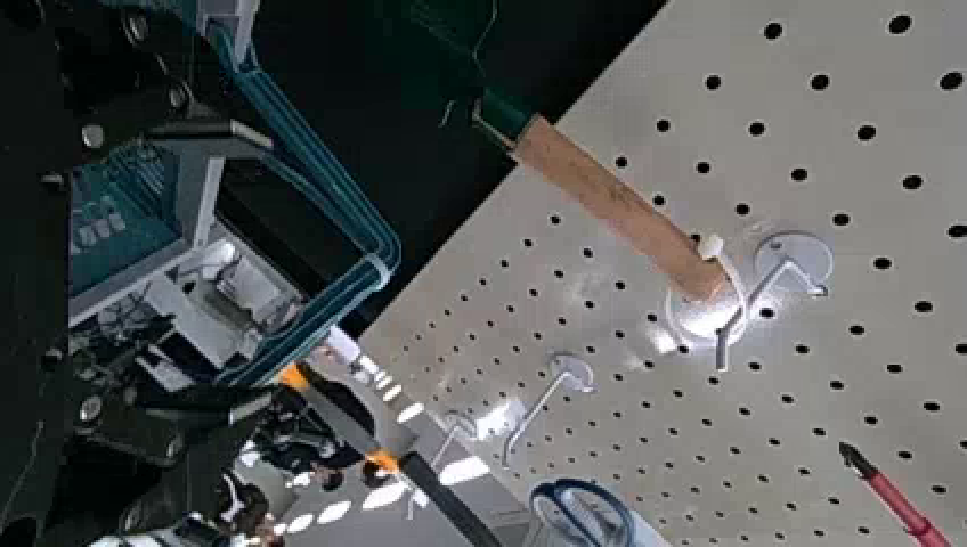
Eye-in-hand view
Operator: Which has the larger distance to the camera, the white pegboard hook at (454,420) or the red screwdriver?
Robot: white pegboard hook
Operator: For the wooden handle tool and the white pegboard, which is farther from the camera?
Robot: white pegboard
